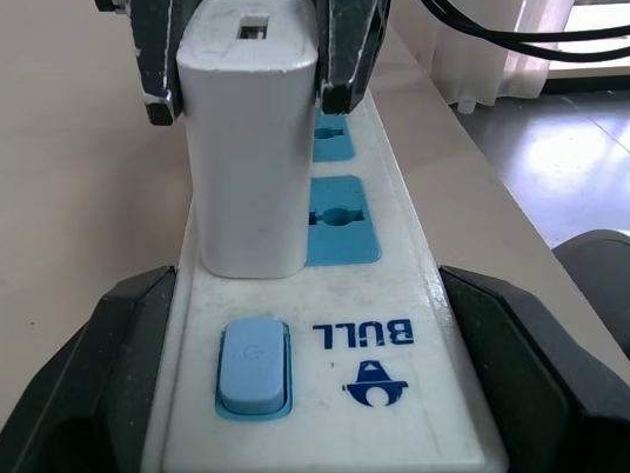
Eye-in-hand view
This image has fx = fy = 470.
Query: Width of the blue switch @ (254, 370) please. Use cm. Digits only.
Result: 1.1
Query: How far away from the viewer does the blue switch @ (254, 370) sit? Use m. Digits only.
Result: 0.076
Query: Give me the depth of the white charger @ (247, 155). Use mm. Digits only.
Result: 73
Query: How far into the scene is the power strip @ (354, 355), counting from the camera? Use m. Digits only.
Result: 0.076
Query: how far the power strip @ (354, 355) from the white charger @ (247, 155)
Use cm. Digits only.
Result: 3.7
